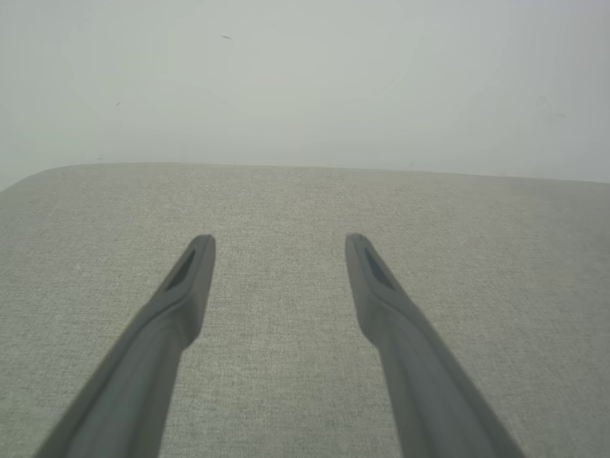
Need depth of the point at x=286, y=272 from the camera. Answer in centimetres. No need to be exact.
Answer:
29 cm
